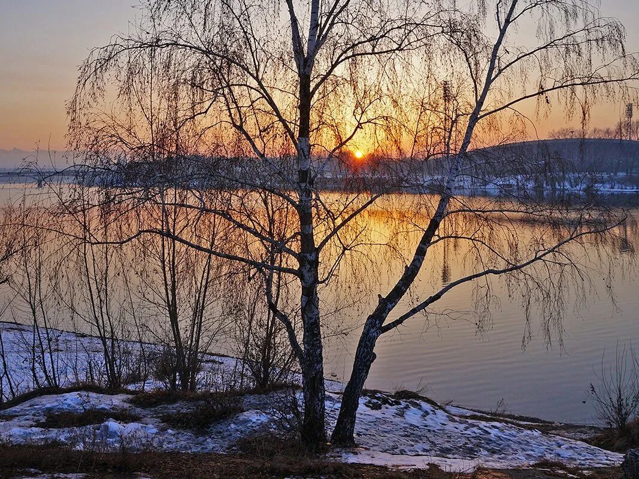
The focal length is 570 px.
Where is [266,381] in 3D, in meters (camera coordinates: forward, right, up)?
(11.91, -1.10, -2.97)

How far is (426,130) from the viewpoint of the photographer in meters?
9.25

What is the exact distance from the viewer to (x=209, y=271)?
12.5 meters

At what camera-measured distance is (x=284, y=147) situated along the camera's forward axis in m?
8.98

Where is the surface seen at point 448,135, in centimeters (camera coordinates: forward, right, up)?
(930, 211, 169)

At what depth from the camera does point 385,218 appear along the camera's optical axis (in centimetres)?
966

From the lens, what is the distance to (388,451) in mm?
9516

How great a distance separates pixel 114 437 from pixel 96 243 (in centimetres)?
340

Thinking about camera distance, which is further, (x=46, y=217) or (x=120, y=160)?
(x=46, y=217)

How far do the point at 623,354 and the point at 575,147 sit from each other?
10108 millimetres

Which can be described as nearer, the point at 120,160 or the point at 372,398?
the point at 120,160

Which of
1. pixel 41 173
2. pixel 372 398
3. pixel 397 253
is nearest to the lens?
pixel 41 173

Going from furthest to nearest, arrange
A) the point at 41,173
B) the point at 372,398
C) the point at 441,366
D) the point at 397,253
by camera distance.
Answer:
1. the point at 441,366
2. the point at 372,398
3. the point at 397,253
4. the point at 41,173

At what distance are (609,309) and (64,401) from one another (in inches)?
830

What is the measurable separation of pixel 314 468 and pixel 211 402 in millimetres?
3685

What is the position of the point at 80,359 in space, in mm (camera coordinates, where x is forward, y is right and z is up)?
(16594, -6951, -3493)

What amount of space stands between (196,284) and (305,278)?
5229 millimetres

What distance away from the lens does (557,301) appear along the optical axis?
29.7 ft

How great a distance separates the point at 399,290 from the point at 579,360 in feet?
39.0

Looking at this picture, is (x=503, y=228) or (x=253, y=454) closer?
(x=253, y=454)

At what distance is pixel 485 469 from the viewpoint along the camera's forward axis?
822 centimetres

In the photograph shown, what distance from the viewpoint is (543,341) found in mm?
21250

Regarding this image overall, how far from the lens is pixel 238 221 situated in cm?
855
